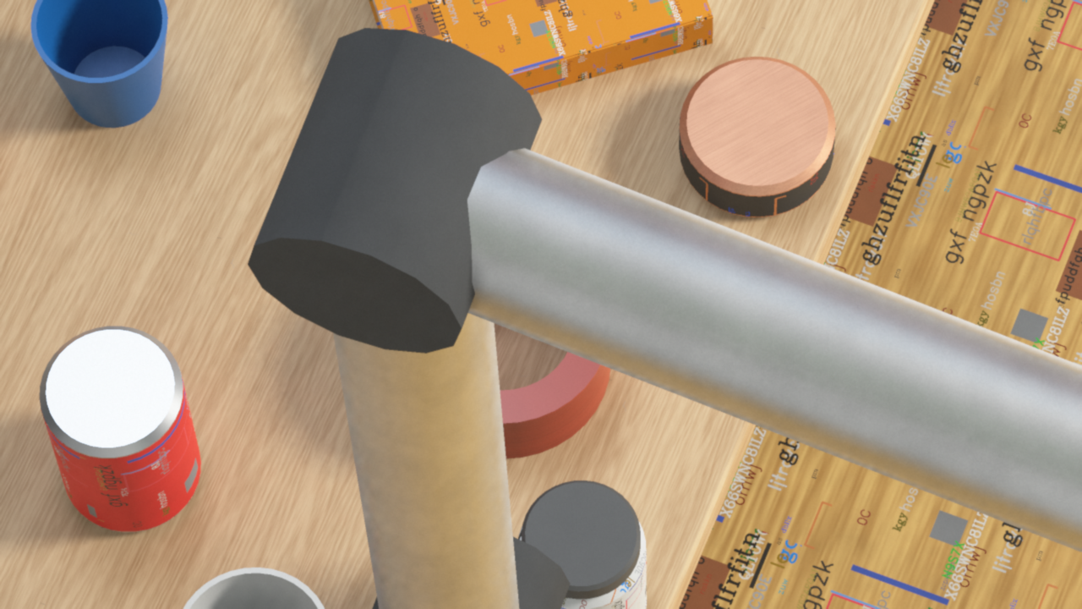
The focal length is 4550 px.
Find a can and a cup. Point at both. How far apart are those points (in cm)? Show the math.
Can: pixel (121, 428), depth: about 232.5 cm
Cup: pixel (104, 55), depth: about 253.6 cm
Difference across the image: about 20.4 cm
Depth difference = 253.6 - 232.5 = 21.1 cm
Total distance = sqrt(difference across the image^2 + depth difference^2) = sqrt(20.4^2 + 21.1^2) = 29.3 cm
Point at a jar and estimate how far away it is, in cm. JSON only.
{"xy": [591, 544], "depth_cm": 230.1}
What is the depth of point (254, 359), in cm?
246.0
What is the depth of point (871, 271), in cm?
343.0
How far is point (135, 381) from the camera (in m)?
2.336
